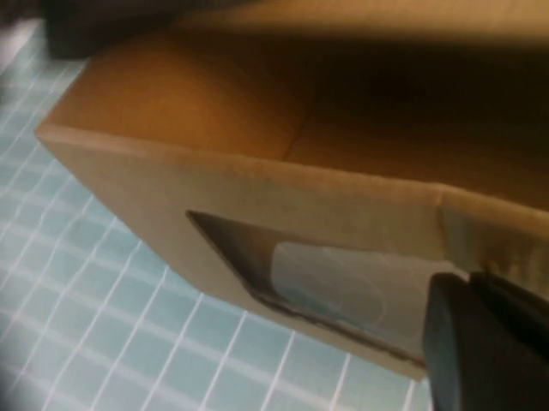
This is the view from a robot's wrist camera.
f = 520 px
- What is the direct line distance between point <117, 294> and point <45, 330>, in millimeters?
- Around 82 mm.
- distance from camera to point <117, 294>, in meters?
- 0.503 m from the camera.
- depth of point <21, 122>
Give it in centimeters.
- It's about 74.1 cm away.
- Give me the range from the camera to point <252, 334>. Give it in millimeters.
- 426 mm, roughly.
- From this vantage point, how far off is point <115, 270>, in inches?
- Approximately 20.5 in.
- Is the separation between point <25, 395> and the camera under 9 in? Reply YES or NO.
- NO
